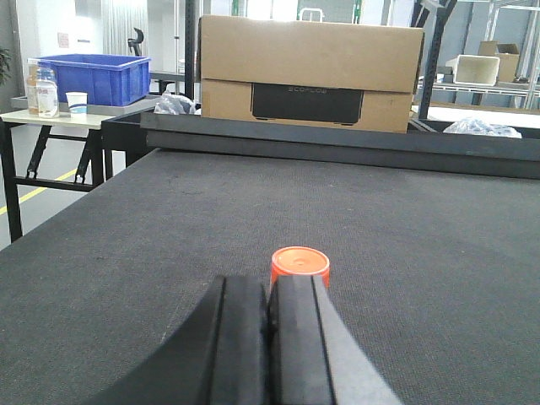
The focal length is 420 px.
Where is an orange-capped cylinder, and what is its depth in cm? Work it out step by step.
Location: (299, 266)
Endpoints: (271, 264), (329, 267)
Size in the image = √((329 - 271)² + (267 - 264)²) = 58 px
Real size ≈ 4.4 cm
Depth = focal length · real size / size in the image = 420 · 4.4 / 58 = 31.9 cm
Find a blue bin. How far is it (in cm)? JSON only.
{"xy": [94, 76], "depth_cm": 148.0}
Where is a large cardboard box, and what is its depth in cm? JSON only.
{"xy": [308, 71], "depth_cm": 88.6}
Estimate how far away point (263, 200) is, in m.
0.673
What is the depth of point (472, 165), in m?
0.910
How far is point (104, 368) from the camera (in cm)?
31.7
